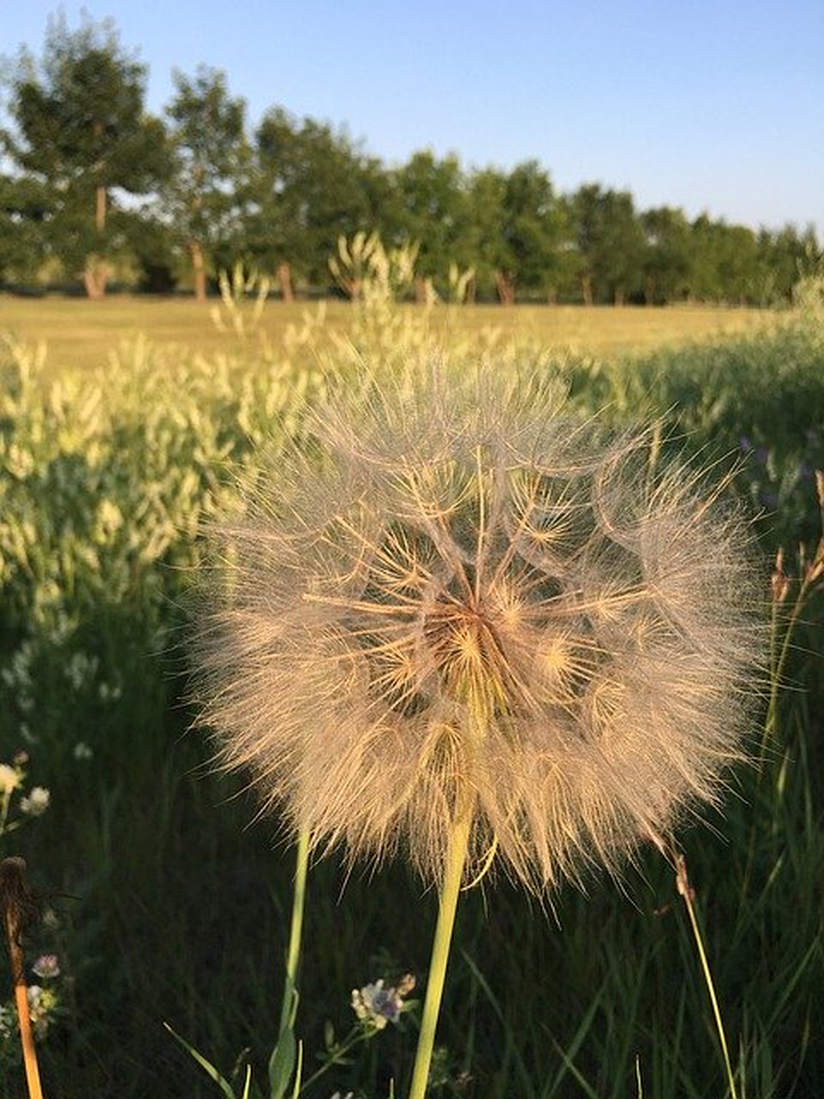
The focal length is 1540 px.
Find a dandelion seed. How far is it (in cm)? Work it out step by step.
Pixel: (481, 634)
Opposite edges: (218, 593), (749, 675)
Size in pixels = √((749 − 218)² + (675 − 593)²) = 537 px
Real size ≈ 9.9 cm
Distance from the camera = focal length × real size / size in pixels = 1540 × 9.9 / 537 = 28.4 cm
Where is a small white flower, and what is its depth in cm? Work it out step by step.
Pixel: (380, 1001)
Opposite edges: (356, 1013), (414, 984)
Size in pixels = √((414 − 356)² + (1013 − 984)²) = 65 px
Real size ≈ 1.5 cm
Distance from the camera = focal length × real size / size in pixels = 1540 × 1.5 / 65 = 35.5 cm
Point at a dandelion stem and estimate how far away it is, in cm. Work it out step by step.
Pixel: (296, 929)
Opposite edges: (278, 1038), (304, 828)
Size in pixels = √((304 − 278)² + (1038 − 828)²) = 212 px
Real size ≈ 3.8 cm
Distance from the camera = focal length × real size / size in pixels = 1540 × 3.8 / 212 = 27.6 cm
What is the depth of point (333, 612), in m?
0.279
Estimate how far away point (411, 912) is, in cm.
46.1
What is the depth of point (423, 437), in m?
0.289
